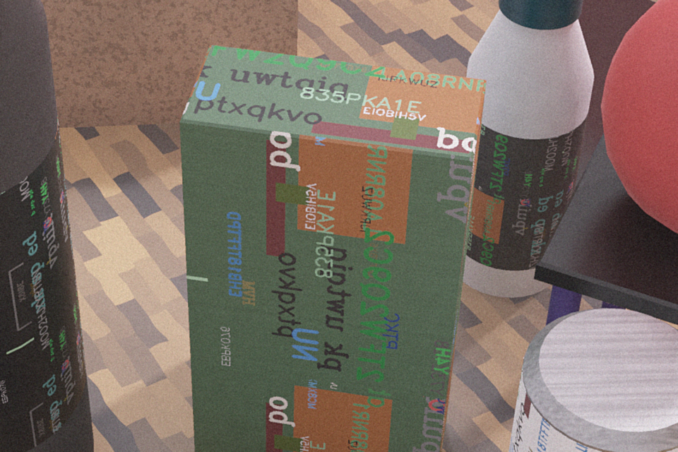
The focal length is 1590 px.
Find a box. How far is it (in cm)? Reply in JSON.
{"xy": [324, 251], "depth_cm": 48.6}
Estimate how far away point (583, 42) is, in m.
0.579
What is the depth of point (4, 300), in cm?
47.5
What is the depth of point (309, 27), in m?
0.771
